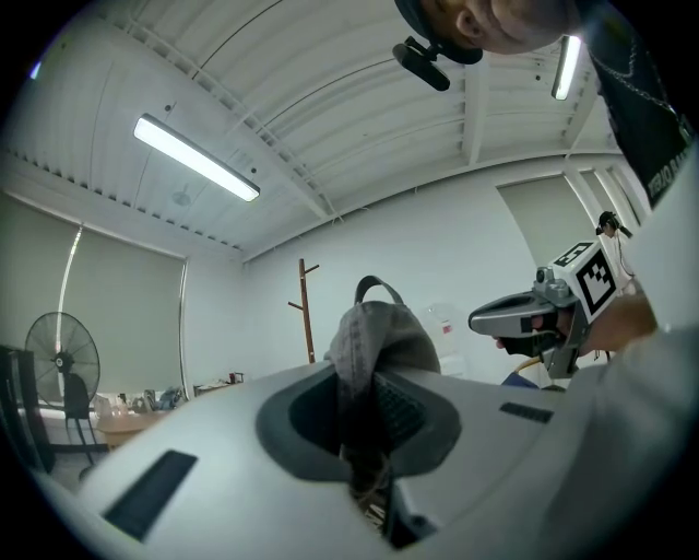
the camera and the point at [267, 206] more than 3 m apart? Return JSON. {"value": false}
In this picture, how far from the camera is the point at [353, 143] (m)? Return JSON. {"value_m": 1.18}
How far is the point at [356, 273] located from the point at [354, 396] (m)? Return JSON. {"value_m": 1.61}
